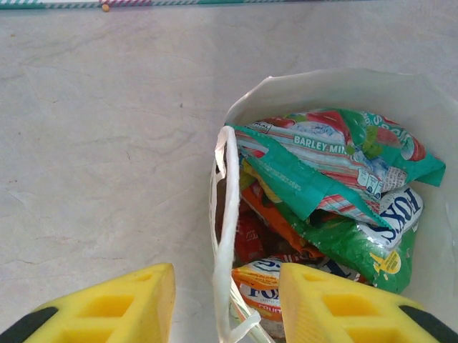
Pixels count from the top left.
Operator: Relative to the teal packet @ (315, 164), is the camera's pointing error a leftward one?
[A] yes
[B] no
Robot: A
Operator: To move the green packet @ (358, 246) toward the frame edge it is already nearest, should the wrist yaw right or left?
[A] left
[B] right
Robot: A
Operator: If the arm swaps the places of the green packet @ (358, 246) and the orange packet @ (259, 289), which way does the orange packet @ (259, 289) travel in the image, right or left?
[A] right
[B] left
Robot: A
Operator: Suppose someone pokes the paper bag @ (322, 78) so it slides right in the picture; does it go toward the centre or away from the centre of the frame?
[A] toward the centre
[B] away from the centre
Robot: B
